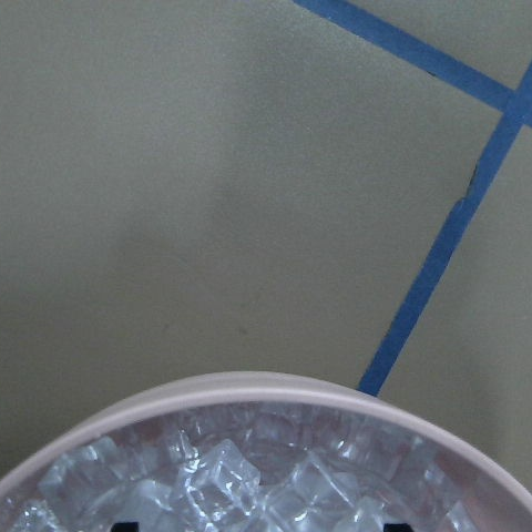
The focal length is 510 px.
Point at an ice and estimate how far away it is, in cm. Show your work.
Pixel: (215, 490)
Edges: (181, 513), (254, 467)
Size in the image = √((254 − 181)² + (513 − 467)²) = 86 px
Actual size ≈ 3.1 cm
Distance = focal length × actual size / size in the image = 510 × 3.1 / 86 = 18.4 cm
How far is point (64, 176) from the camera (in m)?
0.217
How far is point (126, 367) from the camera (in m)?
0.226
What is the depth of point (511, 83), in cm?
21.8
